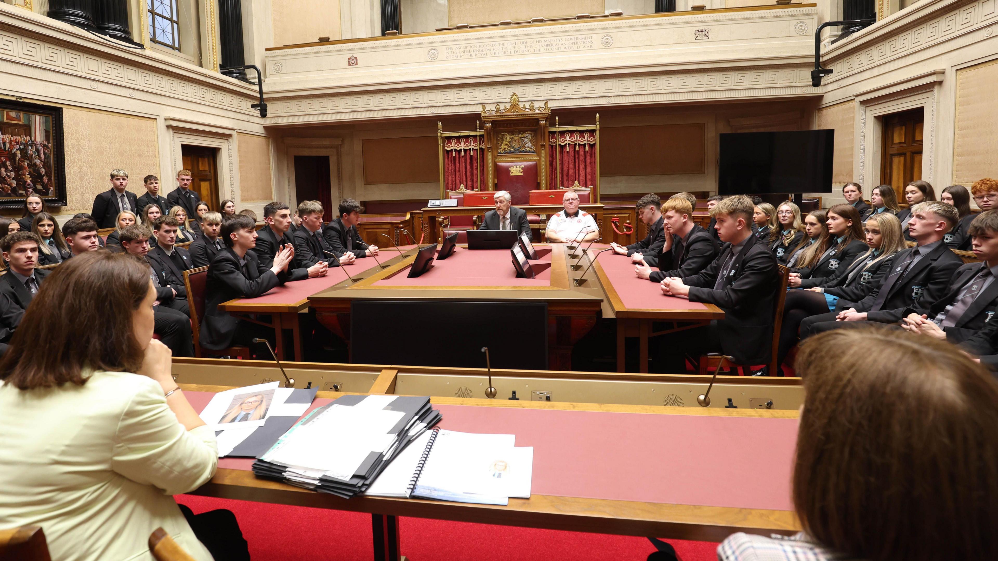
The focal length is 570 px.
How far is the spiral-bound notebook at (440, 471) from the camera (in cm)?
114.9
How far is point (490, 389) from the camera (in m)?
1.66
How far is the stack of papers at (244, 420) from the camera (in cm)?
143.6
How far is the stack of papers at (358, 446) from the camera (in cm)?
120.1
